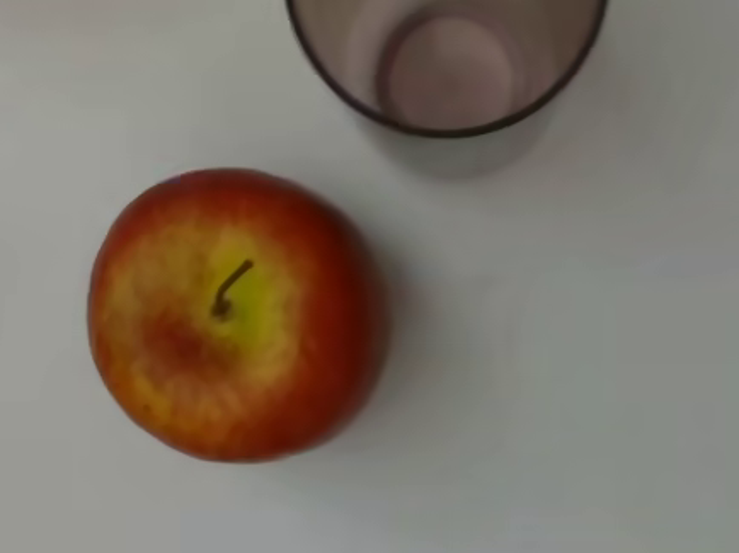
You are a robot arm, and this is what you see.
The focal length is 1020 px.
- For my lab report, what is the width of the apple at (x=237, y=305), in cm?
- ~7.7 centimetres
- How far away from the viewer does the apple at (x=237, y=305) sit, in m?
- ~0.254 metres
